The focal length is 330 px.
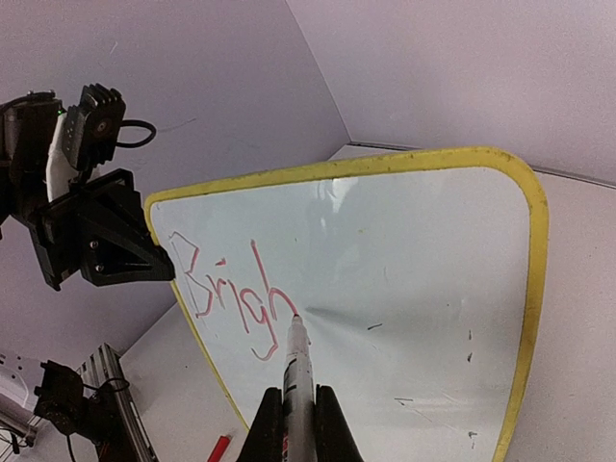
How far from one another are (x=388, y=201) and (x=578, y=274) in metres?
0.36

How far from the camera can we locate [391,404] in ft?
0.52

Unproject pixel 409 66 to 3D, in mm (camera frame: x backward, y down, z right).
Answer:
(-540, -306, 201)

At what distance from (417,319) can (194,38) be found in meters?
0.61

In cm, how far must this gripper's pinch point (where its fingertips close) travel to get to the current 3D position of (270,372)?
11.2

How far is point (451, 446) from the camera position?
148 millimetres

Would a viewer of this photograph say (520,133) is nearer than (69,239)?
No

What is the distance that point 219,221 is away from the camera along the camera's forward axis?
0.17 m

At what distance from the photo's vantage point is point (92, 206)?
0.655ft

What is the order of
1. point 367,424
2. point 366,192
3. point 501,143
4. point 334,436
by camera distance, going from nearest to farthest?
point 334,436
point 366,192
point 367,424
point 501,143

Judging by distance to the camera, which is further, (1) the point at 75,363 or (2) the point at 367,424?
(1) the point at 75,363

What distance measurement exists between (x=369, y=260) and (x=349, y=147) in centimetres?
67.9

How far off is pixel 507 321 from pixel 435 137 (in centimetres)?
58.9

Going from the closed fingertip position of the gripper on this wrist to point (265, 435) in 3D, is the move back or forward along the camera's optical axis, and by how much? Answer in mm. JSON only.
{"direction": "back", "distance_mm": 27}

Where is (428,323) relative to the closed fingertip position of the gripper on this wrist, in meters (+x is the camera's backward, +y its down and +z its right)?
(-0.034, -0.013, 0.051)

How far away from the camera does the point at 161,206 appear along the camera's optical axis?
185 mm

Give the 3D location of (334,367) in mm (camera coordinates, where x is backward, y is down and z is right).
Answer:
(-167, 72, 18)

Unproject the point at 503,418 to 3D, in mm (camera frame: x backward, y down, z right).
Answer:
(-124, 91, 100)

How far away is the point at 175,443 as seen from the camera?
37.8 centimetres

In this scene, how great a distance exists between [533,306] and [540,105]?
0.47 meters

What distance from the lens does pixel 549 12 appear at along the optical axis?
290mm

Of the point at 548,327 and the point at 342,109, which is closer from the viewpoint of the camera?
the point at 548,327

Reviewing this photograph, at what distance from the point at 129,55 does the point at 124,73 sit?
0.03 metres

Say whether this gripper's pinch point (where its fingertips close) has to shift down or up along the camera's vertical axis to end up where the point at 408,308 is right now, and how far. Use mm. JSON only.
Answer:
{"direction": "up", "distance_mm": 20}

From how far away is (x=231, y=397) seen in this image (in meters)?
0.24

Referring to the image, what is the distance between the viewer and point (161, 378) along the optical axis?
48.2 centimetres

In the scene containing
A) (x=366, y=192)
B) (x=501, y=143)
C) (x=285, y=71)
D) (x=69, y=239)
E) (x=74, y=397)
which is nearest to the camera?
(x=366, y=192)
